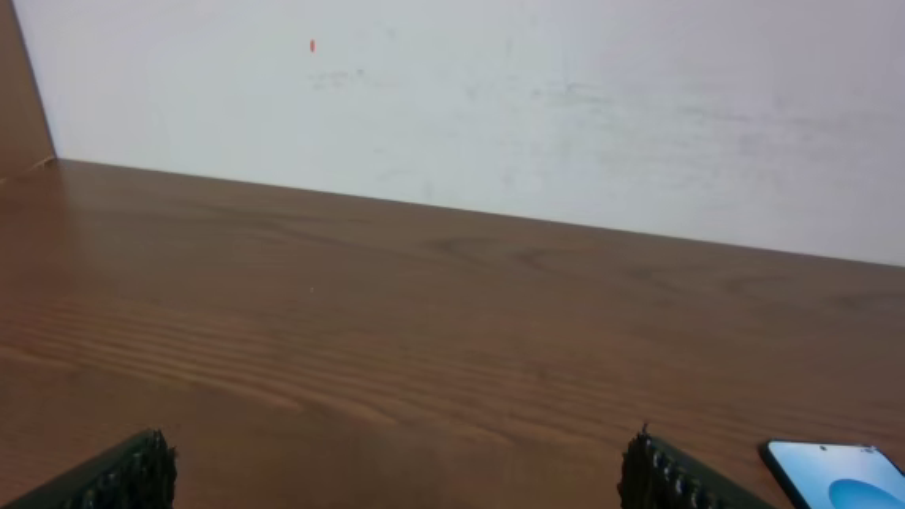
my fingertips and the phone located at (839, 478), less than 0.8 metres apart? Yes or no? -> yes
